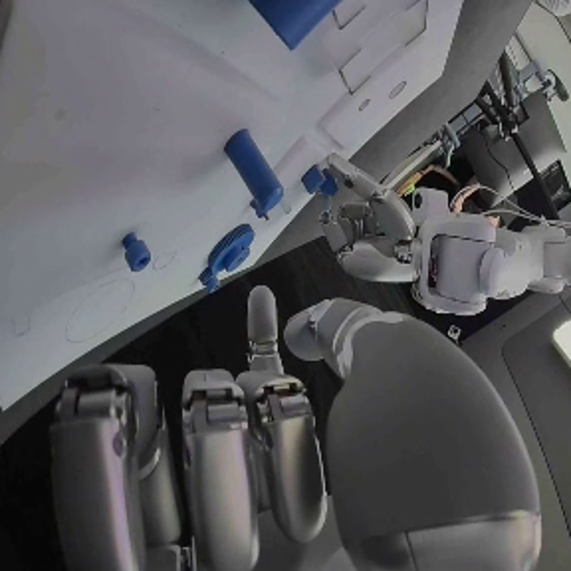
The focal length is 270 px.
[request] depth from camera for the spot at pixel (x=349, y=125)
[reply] It's about 25.6 centimetres away.
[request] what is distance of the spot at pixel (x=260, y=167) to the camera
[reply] I'd say 14.2 centimetres.
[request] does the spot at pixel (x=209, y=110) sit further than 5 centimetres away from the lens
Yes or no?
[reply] yes
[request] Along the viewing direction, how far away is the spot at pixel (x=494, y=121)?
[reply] Roughly 65.6 centimetres.
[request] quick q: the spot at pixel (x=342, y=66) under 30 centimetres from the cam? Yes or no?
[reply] yes
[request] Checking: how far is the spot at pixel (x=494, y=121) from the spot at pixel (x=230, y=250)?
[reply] Somewhere around 91.7 centimetres.
